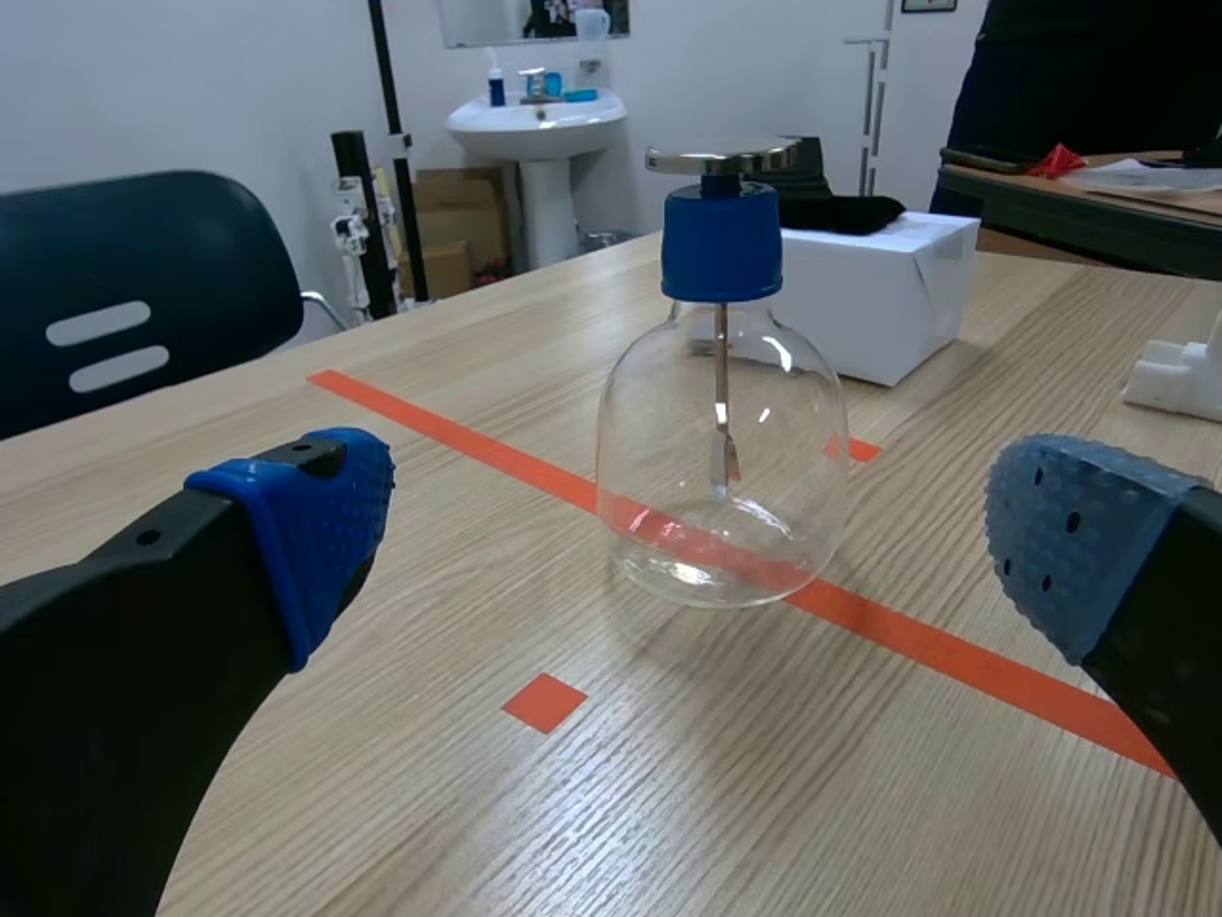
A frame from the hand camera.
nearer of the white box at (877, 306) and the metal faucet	the white box
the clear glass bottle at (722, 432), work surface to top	4.0 inches
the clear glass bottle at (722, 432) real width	3.3 inches
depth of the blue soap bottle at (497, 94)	94.4 inches
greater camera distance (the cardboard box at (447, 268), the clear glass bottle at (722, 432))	the cardboard box
